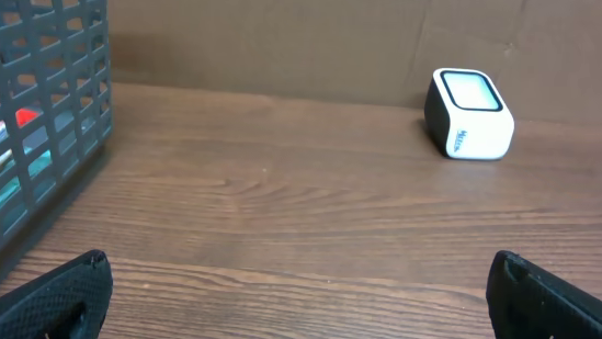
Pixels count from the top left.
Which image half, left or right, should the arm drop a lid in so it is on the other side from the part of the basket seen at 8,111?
Right.
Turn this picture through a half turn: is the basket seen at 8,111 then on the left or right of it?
Right.
